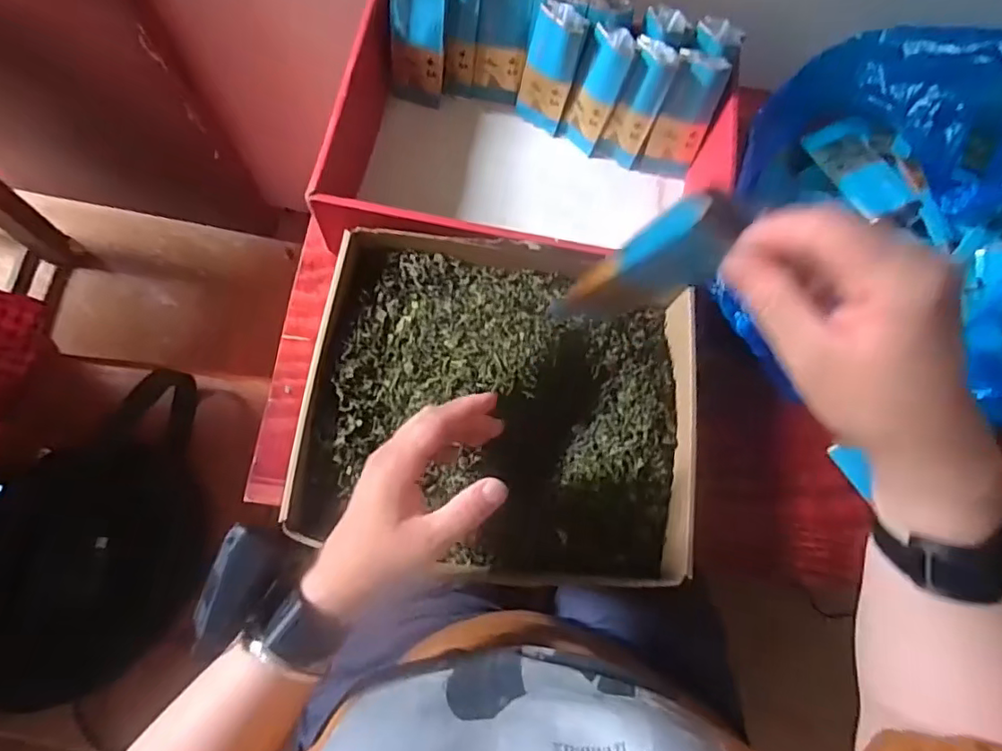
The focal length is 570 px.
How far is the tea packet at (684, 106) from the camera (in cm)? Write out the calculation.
Endpoints: (710, 55), (661, 175)
Actual size: about 14.0 cm
Size in the image = sqrt((710 - 661)^2 + (175 - 55)^2) = 130 px
Depth = focal length * actual size / size in the image = 570 * 14.0 / 130 = 61.4 cm
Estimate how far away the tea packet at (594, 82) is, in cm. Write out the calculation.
Endpoints: (622, 27), (581, 151)
Actual size: about 14.2 cm
Size in the image = sqrt((622 - 581)^2 + (151 - 27)^2) = 131 px
Depth = focal length * actual size / size in the image = 570 * 14.2 / 131 = 61.8 cm
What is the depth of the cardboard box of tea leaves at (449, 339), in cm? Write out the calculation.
Endpoints: (300, 409), (695, 409)
Actual size: about 34.9 cm
Size in the image = 695 - 300 = 395 px
Depth = focal length * actual size / size in the image = 570 * 34.9 / 395 = 50.4 cm
